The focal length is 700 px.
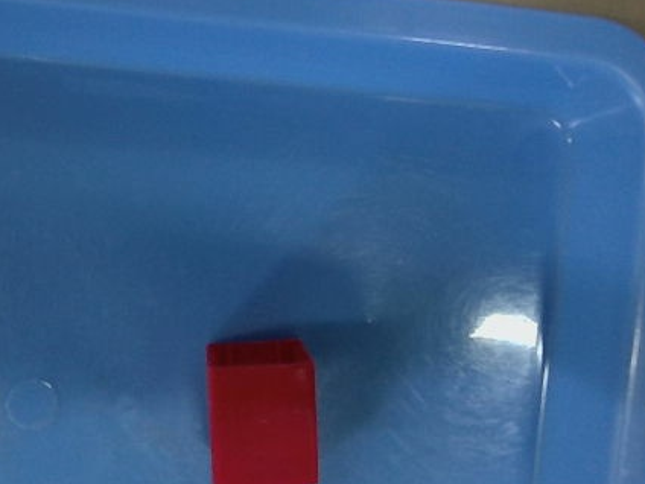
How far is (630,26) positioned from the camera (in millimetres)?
247

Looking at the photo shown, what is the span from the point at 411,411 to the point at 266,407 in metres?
0.062

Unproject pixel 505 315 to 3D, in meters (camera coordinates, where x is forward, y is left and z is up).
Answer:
(0.247, -0.063, -0.026)

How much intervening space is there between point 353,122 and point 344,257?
0.045m

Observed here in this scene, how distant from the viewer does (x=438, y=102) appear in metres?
0.236

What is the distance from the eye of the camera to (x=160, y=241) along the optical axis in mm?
224

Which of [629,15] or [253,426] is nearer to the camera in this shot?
[253,426]

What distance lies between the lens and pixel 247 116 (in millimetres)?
225

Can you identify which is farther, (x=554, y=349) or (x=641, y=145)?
(x=554, y=349)

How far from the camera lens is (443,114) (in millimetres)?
237

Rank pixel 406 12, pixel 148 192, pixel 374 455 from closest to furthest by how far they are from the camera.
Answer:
pixel 406 12, pixel 148 192, pixel 374 455

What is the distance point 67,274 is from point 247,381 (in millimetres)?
68

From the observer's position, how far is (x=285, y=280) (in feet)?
0.762

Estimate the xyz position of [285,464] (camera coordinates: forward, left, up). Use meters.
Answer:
(0.207, 0.011, -0.066)

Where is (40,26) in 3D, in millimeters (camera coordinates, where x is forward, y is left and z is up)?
(197, 80, 61)

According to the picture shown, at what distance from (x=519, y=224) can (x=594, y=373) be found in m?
0.056

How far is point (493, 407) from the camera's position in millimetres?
249

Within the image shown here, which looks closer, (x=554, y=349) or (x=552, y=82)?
(x=552, y=82)

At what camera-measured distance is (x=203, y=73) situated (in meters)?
0.220

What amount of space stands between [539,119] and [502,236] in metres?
0.041

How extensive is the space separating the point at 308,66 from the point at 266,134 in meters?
0.025

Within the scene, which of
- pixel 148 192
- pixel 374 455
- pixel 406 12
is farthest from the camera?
pixel 374 455

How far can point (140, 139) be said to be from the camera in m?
0.220
